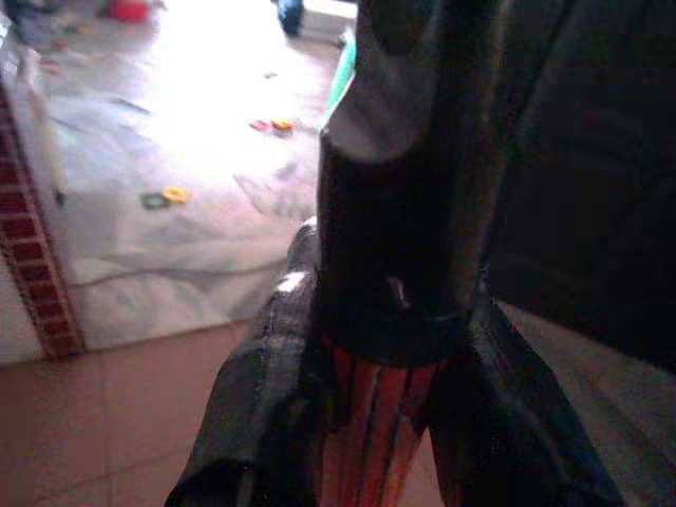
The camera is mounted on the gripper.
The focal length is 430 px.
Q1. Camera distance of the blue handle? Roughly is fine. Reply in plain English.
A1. No blue handle in view, so I can't say.

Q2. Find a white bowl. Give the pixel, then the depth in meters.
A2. I don't see any white bowl in this image.

Q3. What is the distance between the camera and the surface at (51, 377)? Roughly is fine. Reply in plain English.
A3. The camera is separated from the surface at (51, 377) by 0.84 metres.

Q4. Tell me how much more distant the surface at (221, 318) is than the red handle at pixel (372, 424). Roughly is fine. Reply in plain English.
A4. Compared with the red handle at pixel (372, 424), the surface at (221, 318) is farther from the lens by 0.95 metres.

